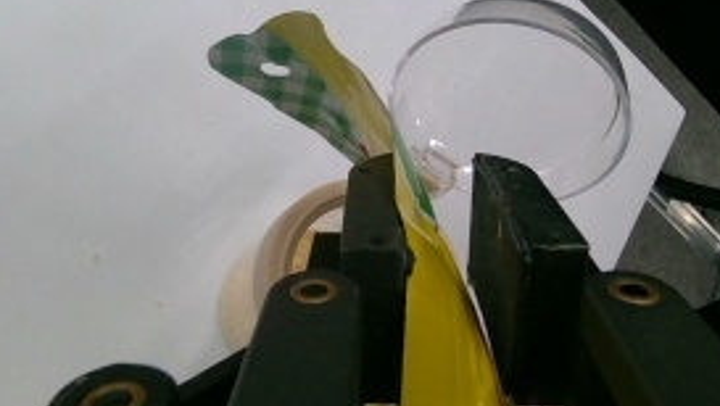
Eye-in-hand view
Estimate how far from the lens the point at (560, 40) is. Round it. about 16 cm
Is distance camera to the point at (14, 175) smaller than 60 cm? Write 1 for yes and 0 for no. 1
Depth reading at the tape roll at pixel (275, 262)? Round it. about 20 cm
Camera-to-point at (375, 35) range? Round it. about 36 cm
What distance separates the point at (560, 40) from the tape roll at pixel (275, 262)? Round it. about 12 cm
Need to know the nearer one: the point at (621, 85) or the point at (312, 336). the point at (312, 336)
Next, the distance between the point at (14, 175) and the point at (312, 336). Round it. about 25 cm
